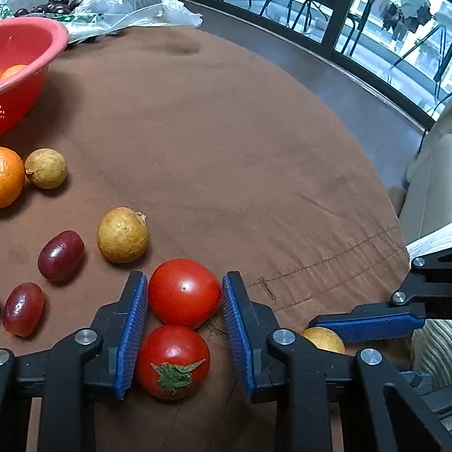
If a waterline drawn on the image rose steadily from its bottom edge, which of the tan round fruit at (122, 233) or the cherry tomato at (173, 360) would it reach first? the cherry tomato
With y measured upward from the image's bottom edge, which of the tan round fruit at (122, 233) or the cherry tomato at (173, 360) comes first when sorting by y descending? the tan round fruit
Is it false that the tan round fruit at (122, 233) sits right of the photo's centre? yes
